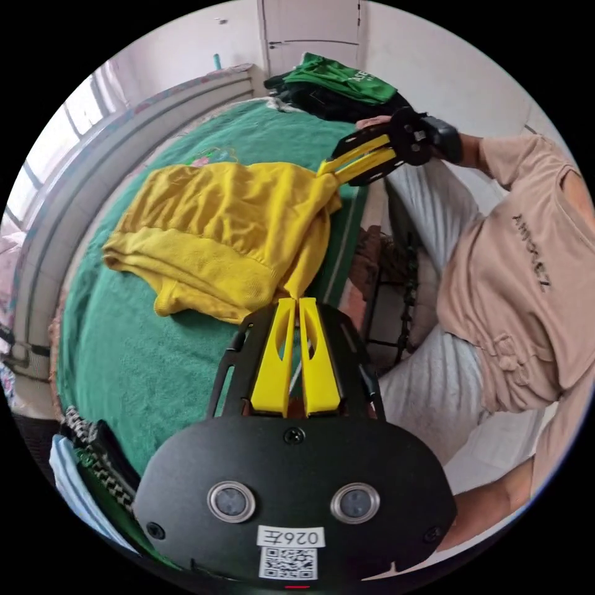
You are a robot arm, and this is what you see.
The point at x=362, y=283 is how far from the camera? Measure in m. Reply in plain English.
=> It's about 0.233 m away.
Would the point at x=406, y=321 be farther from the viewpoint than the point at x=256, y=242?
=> Yes
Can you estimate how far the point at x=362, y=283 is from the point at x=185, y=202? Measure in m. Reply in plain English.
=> Just about 0.325 m.
